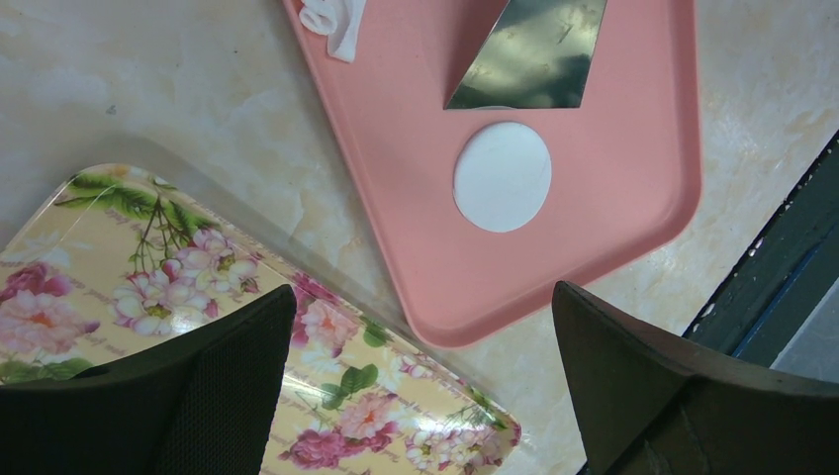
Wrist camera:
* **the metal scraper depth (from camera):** 8.5 in
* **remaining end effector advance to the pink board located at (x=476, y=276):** 2.7 in
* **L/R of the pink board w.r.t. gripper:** right
